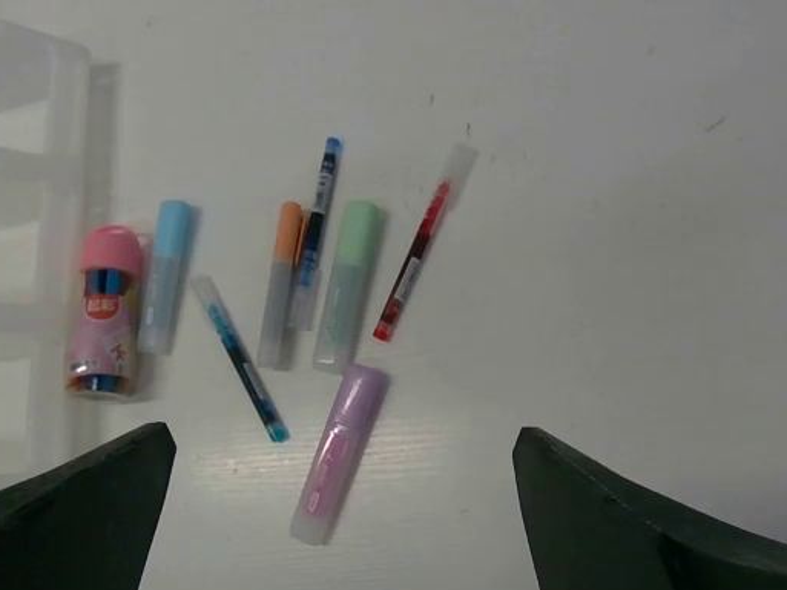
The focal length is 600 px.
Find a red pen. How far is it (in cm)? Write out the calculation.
Pixel: (461, 161)
Opposite edges: (383, 341), (467, 145)
Apparent size = √((467 − 383)² + (341 − 145)²) = 213 px
Real size ≈ 14.3 cm
Distance from the camera = focal length × real size / apparent size = 600 × 14.3 / 213 = 40.3 cm
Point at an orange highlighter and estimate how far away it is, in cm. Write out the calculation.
Pixel: (290, 221)
Opposite edges: (267, 367), (294, 202)
Apparent size = √((294 − 267)² + (367 − 202)²) = 167 px
Real size ≈ 11.6 cm
Distance from the camera = focal length × real size / apparent size = 600 × 11.6 / 167 = 41.7 cm
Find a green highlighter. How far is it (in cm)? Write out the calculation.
Pixel: (361, 221)
Opposite edges: (331, 372), (366, 201)
Apparent size = √((366 − 331)² + (372 − 201)²) = 175 px
Real size ≈ 11.9 cm
Distance from the camera = focal length × real size / apparent size = 600 × 11.9 / 175 = 40.8 cm
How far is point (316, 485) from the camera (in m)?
0.38
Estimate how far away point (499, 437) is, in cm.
36.4
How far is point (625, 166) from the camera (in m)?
0.37
